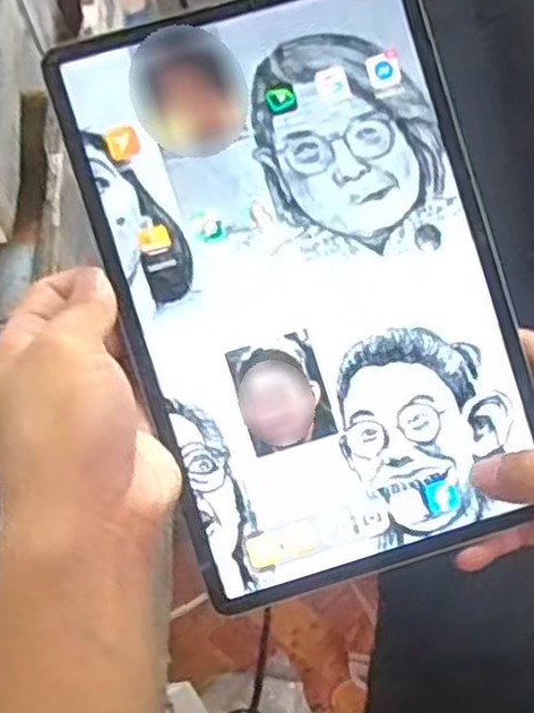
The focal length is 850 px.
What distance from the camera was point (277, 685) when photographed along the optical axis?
1.316 meters

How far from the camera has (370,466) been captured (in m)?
0.364

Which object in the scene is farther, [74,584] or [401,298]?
[401,298]

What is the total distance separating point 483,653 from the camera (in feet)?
1.564

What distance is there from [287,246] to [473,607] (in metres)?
0.248

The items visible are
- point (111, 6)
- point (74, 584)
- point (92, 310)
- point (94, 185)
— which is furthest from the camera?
point (111, 6)

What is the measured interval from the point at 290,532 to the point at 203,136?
173mm

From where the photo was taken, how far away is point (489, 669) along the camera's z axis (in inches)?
18.62

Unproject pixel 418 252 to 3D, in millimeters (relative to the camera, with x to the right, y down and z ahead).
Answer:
(66, -44, 377)

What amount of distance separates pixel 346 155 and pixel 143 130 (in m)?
0.087

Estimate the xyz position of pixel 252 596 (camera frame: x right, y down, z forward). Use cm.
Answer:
(-0.6, 10.4, 36.3)

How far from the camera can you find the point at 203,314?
1.243 ft

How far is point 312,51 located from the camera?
0.391 m

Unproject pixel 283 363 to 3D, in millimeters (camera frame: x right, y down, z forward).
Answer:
(8, 4, 373)

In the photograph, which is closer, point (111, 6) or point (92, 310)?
point (92, 310)

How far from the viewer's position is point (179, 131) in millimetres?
392

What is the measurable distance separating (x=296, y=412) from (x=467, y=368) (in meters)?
0.077

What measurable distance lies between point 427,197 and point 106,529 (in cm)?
19.4

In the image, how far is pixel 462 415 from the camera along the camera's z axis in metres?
0.366

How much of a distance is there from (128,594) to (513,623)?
259 mm

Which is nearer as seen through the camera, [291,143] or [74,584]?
[74,584]

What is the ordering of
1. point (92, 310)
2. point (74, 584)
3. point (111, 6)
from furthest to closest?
point (111, 6) > point (92, 310) > point (74, 584)

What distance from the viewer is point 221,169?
38.7cm
